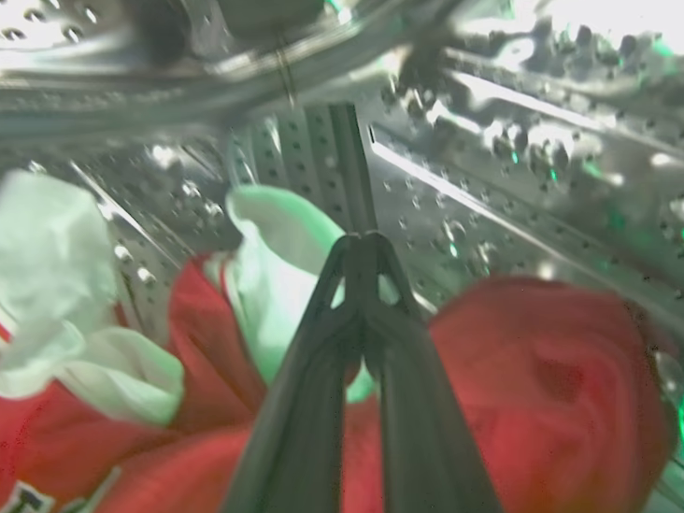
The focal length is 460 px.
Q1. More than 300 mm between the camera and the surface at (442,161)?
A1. No.

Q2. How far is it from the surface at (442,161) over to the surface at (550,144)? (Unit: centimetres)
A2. About 4.5 cm.

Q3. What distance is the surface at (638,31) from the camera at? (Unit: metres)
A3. About 0.149 m.

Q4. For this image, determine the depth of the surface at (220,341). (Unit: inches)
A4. About 6.9 in.

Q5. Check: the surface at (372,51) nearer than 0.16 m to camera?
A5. No.

